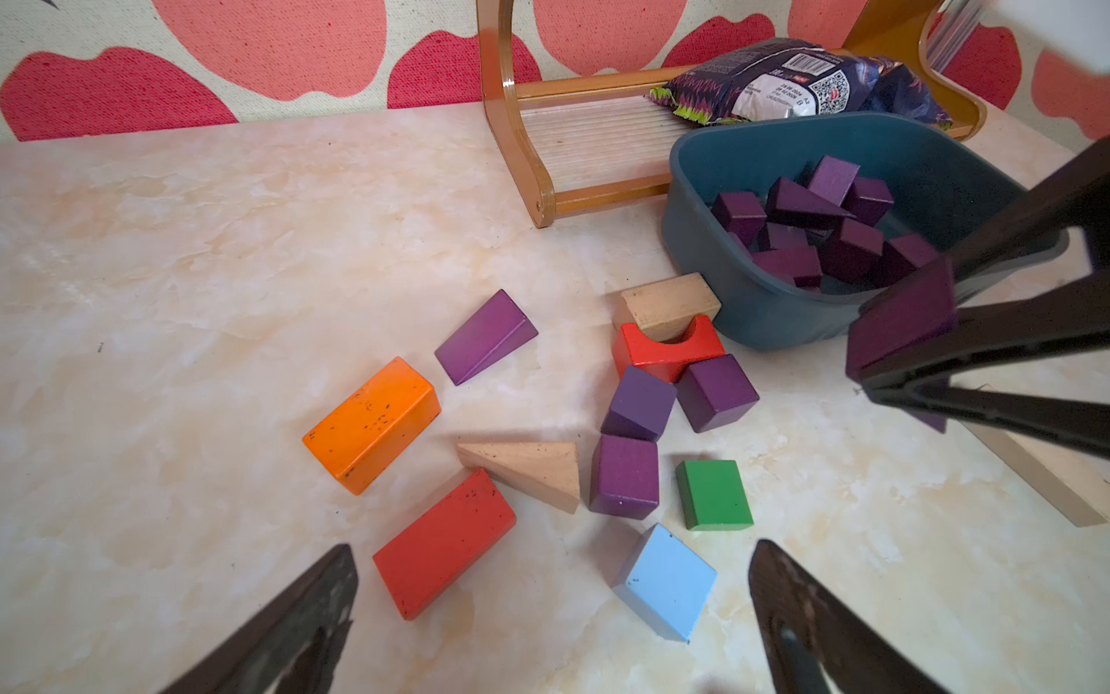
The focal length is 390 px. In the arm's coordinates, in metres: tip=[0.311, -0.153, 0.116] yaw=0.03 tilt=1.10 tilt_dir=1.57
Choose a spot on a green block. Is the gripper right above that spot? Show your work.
Green block: at (711, 487)
Going straight down, the gripper lands at: (534, 597)
Error right in the image ≈ 0.089 m
Error up in the image ≈ 0.043 m
Image right, in the arm's axes = (cos(yaw), sin(yaw)) = (cos(0.03), sin(0.03)) = (1.000, 0.030)
Image up, in the arm's axes = (-sin(yaw), cos(yaw)) = (-0.030, 1.000)
Move = error right * image right + error up * image up = 0.089 * (1.000, 0.030) + 0.043 * (-0.030, 1.000) = (0.088, 0.046) m
New position = tip + move = (0.311, -0.153) + (0.088, 0.046) = (0.399, -0.107) m
Length of the move = sqrt(0.088^2 + 0.046^2) = 0.099 m
Lined up (within 0.02 m)? 0.099 >= 0.02, so no
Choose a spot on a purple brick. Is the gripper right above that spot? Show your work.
Purple brick: at (499, 328)
Going straight down, the gripper lands at: (534, 597)
Error right in the image ≈ -0.025 m
Error up in the image ≈ 0.131 m
Image right, in the arm's axes = (cos(yaw), sin(yaw)) = (cos(0.03), sin(0.03)) = (1.000, 0.030)
Image up, in the arm's axes = (-sin(yaw), cos(yaw)) = (-0.030, 1.000)
Move = error right * image right + error up * image up = -0.025 * (1.000, 0.030) + 0.131 * (-0.030, 1.000) = (-0.029, 0.130) m
New position = tip + move = (0.311, -0.153) + (-0.029, 0.130) = (0.282, -0.023) m
Length of the move = sqrt((-0.029)^2 + 0.130^2) = 0.133 m
Lined up (within 0.02 m)? 0.133 >= 0.02, so no
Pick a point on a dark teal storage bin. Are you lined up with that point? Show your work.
Dark teal storage bin: at (950, 191)
Going straight down, the gripper lands at: (534, 597)
Error right in the image ≈ 0.310 m
Error up in the image ≈ 0.242 m
Image right, in the arm's axes = (cos(yaw), sin(yaw)) = (cos(0.03), sin(0.03)) = (1.000, 0.030)
Image up, in the arm's axes = (-sin(yaw), cos(yaw)) = (-0.030, 1.000)
Move = error right * image right + error up * image up = 0.310 * (1.000, 0.030) + 0.242 * (-0.030, 1.000) = (0.303, 0.251) m
New position = tip + move = (0.311, -0.153) + (0.303, 0.251) = (0.614, 0.098) m
Length of the move = sqrt(0.303^2 + 0.251^2) = 0.393 m
Lined up (within 0.02 m)? 0.393 >= 0.02, so no
